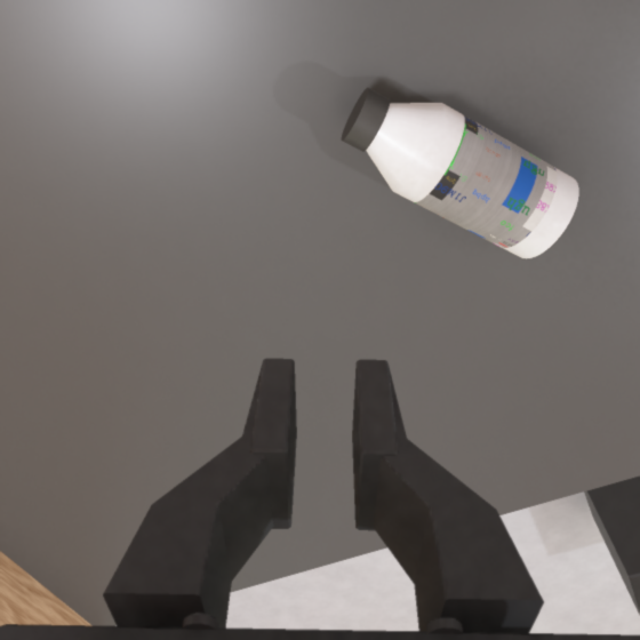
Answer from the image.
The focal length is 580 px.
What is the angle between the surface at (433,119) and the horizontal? 58 deg
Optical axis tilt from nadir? 33 deg
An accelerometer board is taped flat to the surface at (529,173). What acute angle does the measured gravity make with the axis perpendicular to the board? 49 deg
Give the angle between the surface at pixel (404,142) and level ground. 29 deg
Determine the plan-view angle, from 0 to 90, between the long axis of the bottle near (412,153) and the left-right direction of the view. 27 deg
